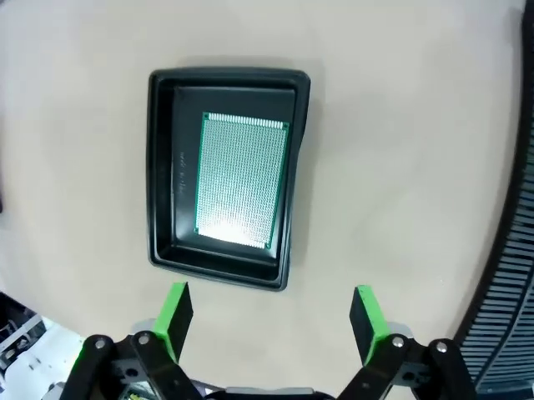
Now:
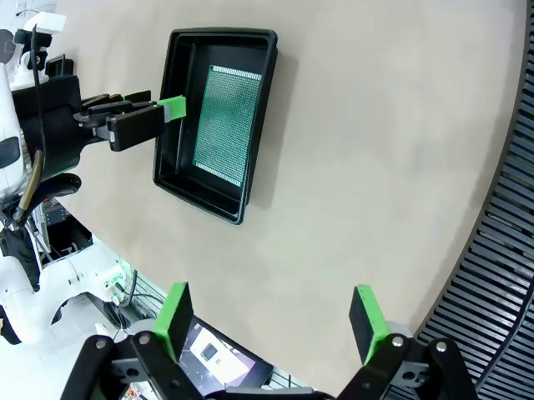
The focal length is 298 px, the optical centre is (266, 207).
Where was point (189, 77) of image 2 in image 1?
[174, 129]
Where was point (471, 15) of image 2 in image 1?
[482, 52]
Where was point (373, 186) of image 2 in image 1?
[413, 221]
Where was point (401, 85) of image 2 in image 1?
[431, 123]
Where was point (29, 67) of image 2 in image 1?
out of view
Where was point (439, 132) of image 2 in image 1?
[466, 162]
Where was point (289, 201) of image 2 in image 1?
[328, 253]
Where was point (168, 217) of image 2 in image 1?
[165, 296]
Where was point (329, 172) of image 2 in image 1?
[370, 217]
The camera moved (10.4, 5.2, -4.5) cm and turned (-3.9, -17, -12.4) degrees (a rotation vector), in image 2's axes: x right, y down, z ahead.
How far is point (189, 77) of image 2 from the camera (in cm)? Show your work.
Match in image 1: (174, 129)
Lens distortion: too large to triangulate
Depth by eye ≈ 31.9 cm
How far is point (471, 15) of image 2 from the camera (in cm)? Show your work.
Match in image 1: (482, 52)
Lens distortion: too large to triangulate
Depth by eye ≈ 15.7 cm
